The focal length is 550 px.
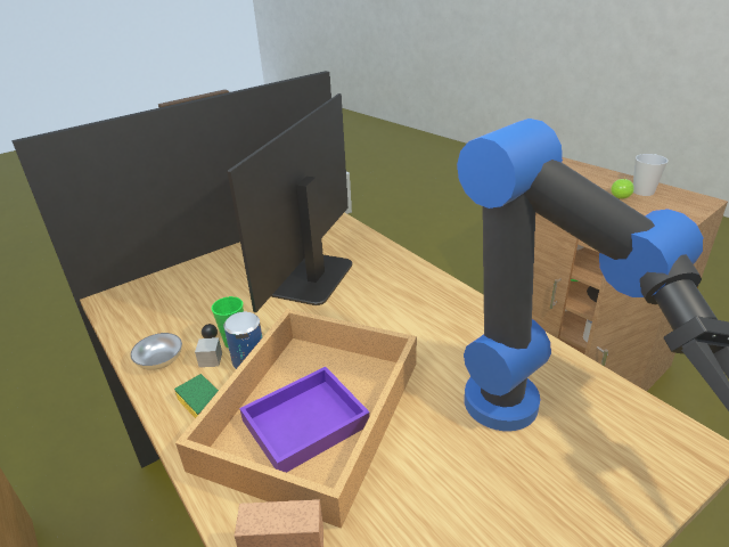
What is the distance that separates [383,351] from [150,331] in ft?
1.851

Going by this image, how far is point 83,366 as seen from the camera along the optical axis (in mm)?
2217

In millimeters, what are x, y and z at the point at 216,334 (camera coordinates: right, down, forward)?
(-340, 140, 1263)

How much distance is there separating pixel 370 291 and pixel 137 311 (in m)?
0.589

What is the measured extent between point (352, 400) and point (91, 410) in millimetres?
1403

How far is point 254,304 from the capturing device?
120.3 cm

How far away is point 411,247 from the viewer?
2.909 meters

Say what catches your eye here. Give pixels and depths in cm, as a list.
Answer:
- can (242, 335): 111.4 cm
- sponge (196, 394): 107.6 cm
- tray (304, 418): 104.9 cm
- bowl (156, 351): 123.3 cm

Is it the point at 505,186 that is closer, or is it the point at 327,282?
the point at 505,186

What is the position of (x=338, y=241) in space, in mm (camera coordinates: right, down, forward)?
(-76, -96, 1632)

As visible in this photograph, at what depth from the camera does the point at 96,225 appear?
1.372 metres

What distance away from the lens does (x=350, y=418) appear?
104.6 cm

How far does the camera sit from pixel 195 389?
1.090m

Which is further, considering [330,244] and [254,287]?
[330,244]

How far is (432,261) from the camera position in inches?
109.74

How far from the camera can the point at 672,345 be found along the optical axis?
0.781m

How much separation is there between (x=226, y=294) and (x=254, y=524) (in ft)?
2.378
